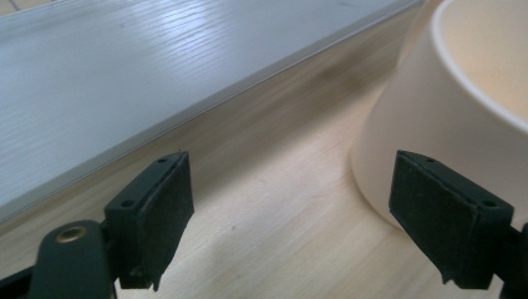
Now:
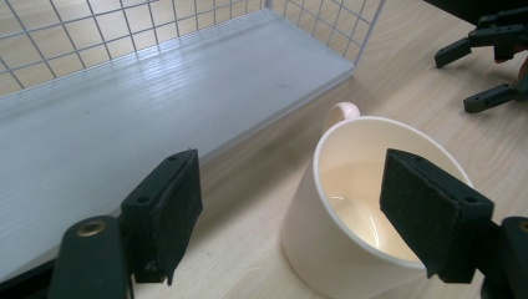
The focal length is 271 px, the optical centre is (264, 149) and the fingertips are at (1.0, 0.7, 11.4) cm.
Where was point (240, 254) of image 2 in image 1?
[300, 183]
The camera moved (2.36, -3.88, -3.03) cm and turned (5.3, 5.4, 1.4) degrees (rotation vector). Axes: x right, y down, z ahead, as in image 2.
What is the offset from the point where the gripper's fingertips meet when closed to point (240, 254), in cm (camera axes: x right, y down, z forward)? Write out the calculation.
Same point in image 1: (300, 183)
Lens distortion: small
Without the rotation = (300, 183) rotated by (-5.3, -5.4, -1.4) degrees = (276, 208)
Parallax in y = 208 − 254 = -46 px
Pixels from centre = 208 − 149 = 59 px
Depth = (focal length × move down − pixels from centre × move ahead) ÷ parallax = (271 × (-3.88) − 59 × (-3.03)) ÷ (-46) = (-1051.48 − (-178.77)) ÷ (-46) = -872.71 ÷ (-46) = 19.0 cm
Right of the camera = (x − centre x) × depth ÷ focal length = (240 − 264) × 19.0 ÷ 271 = -1.7 cm
Down from the camera = (y − centre y) × depth ÷ focal length = (254 − 149) × 19.0 ÷ 271 = 7.4 cm
From the fingertips = (right, down, depth) − fingertips = (-1.7, 7.4, 19.0) − (1.0, 0.7, 11.4) = (-2.7, 6.7, 7.6) cm
If I closed now, would that point be between the fingertips? no
